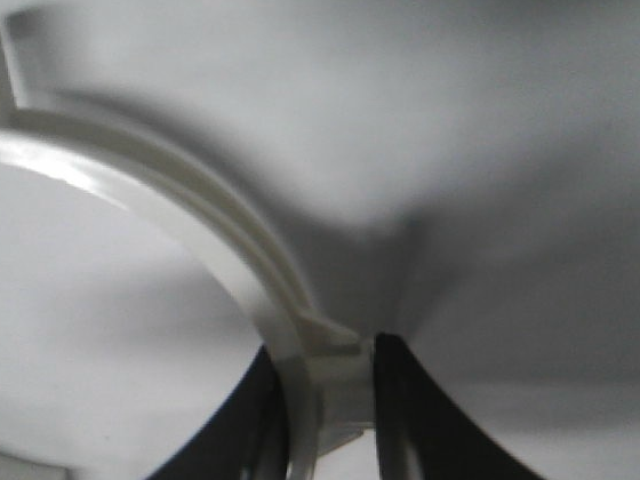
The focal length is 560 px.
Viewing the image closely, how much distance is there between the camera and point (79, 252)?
0.423 feet

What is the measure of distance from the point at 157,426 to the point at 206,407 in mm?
15

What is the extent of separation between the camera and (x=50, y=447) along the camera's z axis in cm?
15.2

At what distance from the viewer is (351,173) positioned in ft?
0.38

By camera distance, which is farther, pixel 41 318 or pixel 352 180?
pixel 41 318

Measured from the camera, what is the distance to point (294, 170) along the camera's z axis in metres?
0.12

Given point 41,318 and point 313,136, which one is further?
point 41,318

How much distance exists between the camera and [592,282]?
0.12 meters

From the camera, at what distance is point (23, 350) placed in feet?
0.47

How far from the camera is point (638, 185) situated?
112mm

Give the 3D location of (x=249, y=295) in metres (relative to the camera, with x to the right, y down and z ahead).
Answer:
(-0.013, 0.011, 0.107)

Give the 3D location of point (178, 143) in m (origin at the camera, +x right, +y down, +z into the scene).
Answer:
(-0.029, -0.020, 0.116)

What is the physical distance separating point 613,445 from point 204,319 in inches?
4.07

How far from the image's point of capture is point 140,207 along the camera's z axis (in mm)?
103

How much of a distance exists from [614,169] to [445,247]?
0.118ft

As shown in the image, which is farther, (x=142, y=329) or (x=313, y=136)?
(x=142, y=329)

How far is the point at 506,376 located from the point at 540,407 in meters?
0.01

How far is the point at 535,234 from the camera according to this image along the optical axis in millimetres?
118

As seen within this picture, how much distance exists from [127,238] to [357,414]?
6.3cm

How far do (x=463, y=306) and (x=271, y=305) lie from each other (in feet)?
0.15

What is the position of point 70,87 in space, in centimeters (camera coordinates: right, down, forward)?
(-5.0, -3.0, 11.3)
